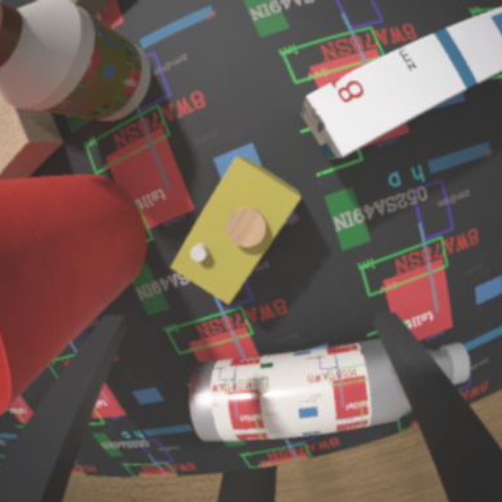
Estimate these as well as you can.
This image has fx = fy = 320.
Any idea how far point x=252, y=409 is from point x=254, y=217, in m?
0.118 metres.
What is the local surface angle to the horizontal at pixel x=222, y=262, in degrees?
0°.
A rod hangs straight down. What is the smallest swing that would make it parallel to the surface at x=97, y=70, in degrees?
0°.
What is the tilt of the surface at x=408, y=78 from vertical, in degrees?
90°.
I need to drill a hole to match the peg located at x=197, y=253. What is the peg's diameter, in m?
0.008 metres.
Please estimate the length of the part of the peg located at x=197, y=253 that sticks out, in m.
0.007 metres.
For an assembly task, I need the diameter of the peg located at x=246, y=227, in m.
0.019 metres.
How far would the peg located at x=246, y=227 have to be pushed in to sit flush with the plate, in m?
0.007 metres.
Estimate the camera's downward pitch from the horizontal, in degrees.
74°.
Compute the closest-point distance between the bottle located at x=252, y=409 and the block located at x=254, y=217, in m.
0.052 metres.
